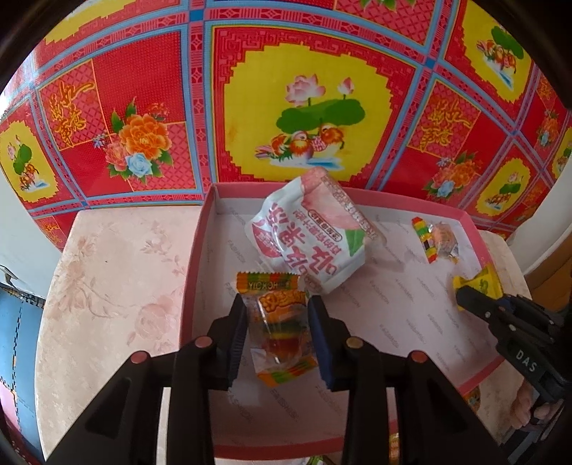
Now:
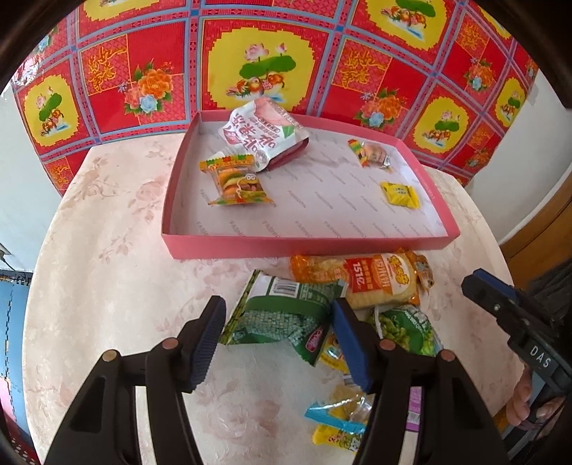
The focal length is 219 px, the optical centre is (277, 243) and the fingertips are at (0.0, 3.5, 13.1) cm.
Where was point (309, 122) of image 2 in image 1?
[369, 199]
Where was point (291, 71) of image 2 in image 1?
[357, 125]
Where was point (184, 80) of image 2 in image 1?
[187, 132]
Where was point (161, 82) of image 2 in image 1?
[152, 135]
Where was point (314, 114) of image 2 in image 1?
[377, 186]
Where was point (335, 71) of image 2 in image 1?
[415, 128]
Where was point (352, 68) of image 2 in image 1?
[436, 124]
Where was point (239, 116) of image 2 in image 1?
[278, 210]
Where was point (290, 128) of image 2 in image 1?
[357, 234]
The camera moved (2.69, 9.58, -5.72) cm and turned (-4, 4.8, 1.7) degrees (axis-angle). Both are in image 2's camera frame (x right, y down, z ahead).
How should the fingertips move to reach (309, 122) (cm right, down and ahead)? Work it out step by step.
In image 1: (369, 199)
Lens distortion: too large to triangulate
Estimated depth: about 23.9 cm
Right of the camera: about 3.9 cm
Down from the camera: about -15.0 cm
From the fingertips = (right, down, depth) - fingertips = (3.9, -15.0, 23.9) - (0.0, 3.5, 13.1) = (3.9, -18.5, 10.8) cm
Would closing now pinch that exact spot? no
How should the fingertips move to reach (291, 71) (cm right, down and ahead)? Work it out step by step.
In image 1: (357, 125)
Lens distortion: too large to triangulate
Estimated depth: about 18.7 cm
Right of the camera: about 1.6 cm
Down from the camera: about -19.0 cm
From the fingertips = (right, down, depth) - fingertips = (1.6, -19.0, 18.7) - (0.0, 3.5, 13.1) = (1.6, -22.5, 5.6) cm
Would closing now pinch that exact spot? no
